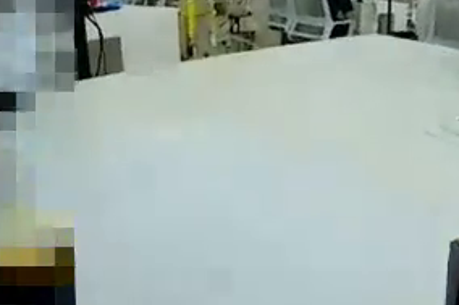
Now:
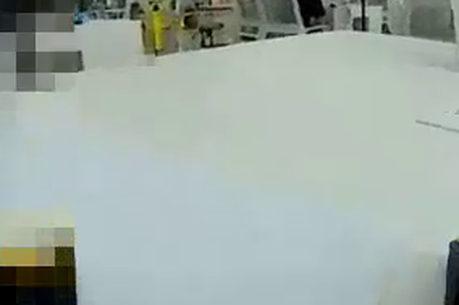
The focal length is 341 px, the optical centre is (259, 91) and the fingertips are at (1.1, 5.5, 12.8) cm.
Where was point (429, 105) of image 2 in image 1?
[442, 115]
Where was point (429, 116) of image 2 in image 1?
[441, 125]
